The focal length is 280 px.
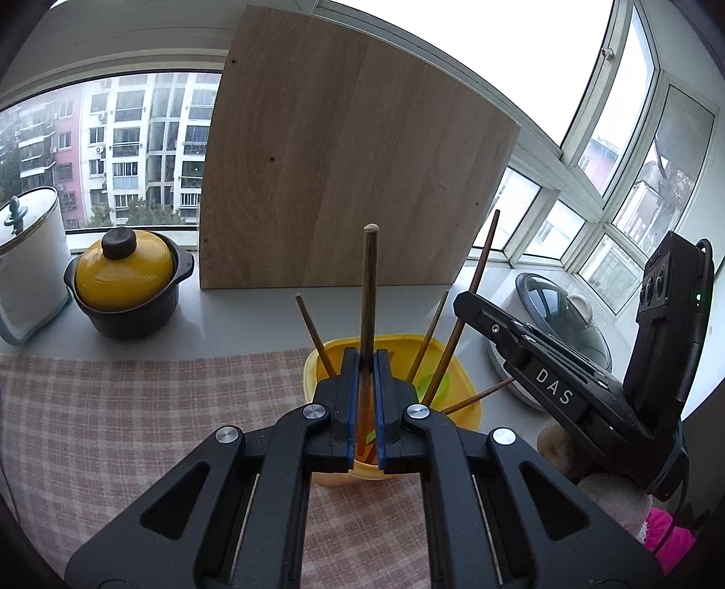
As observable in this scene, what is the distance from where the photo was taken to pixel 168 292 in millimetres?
271

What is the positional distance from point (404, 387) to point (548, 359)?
0.199ft

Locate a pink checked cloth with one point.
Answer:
(136, 408)

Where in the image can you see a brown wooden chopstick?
(368, 299)

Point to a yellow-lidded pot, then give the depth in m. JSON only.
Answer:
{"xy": [125, 281], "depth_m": 0.231}

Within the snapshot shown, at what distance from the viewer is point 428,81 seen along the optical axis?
0.33m

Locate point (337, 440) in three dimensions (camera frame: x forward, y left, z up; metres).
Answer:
(0.070, 0.007, -0.043)

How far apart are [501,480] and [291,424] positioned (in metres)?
0.06

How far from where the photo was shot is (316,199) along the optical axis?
387 millimetres

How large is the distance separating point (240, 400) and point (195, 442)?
7.7 cm

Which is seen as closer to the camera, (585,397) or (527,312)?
(585,397)

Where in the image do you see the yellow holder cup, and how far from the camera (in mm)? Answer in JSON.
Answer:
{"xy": [458, 385], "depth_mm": 239}

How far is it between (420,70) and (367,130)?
5.20 inches

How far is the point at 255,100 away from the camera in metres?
0.27

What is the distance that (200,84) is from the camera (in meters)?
0.29

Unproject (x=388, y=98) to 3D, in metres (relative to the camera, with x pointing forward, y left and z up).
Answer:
(0.332, -0.036, 0.267)

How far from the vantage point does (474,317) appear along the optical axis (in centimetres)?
16.4

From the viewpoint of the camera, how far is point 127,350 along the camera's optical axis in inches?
10.07

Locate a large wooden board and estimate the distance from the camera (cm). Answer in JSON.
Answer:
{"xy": [345, 181], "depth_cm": 38.9}

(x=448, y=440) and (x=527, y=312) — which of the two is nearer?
(x=448, y=440)

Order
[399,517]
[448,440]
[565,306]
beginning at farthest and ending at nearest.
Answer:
[565,306] > [399,517] > [448,440]

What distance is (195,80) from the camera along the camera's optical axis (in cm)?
27.8
